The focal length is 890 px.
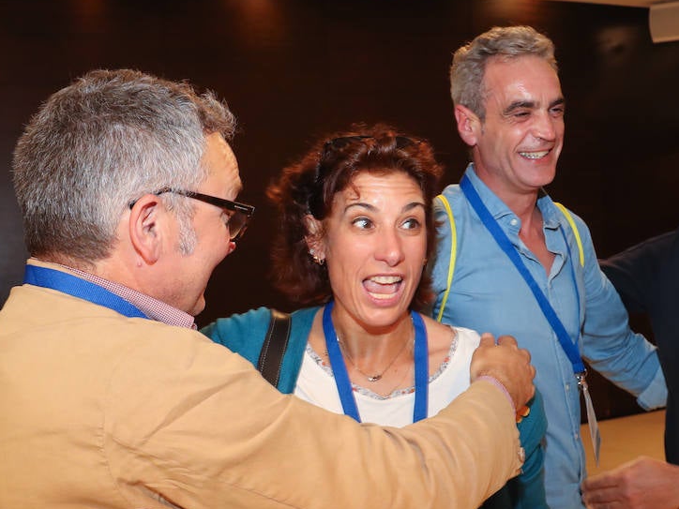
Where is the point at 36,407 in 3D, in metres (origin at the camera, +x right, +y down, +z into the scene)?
(-0.36, 0.18, 1.10)

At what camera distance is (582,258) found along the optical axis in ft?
7.68

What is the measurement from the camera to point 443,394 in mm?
1769

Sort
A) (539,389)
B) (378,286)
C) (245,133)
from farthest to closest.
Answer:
(245,133) > (539,389) > (378,286)

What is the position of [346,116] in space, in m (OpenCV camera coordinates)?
(0.07, -1.14, 7.47)

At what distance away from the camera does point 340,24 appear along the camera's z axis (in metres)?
7.51

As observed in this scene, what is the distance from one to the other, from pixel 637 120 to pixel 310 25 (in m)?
3.46

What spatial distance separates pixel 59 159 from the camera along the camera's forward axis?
4.16 feet

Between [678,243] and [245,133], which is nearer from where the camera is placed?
[678,243]

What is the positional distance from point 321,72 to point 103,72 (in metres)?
6.17

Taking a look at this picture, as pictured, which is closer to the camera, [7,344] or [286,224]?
[7,344]

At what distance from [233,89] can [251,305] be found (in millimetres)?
1681

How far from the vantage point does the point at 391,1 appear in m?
7.67

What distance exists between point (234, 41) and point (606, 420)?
472cm

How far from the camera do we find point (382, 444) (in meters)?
1.15

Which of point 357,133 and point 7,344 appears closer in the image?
point 7,344

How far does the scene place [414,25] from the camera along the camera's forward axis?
773 cm

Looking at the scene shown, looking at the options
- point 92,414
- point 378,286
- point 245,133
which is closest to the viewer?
point 92,414

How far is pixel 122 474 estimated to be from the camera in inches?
42.2

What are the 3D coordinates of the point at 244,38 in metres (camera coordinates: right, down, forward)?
(-0.72, -1.67, 7.18)

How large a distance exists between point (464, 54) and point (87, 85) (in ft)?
4.43

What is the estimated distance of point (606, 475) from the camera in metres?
1.98

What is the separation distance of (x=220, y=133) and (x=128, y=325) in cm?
38
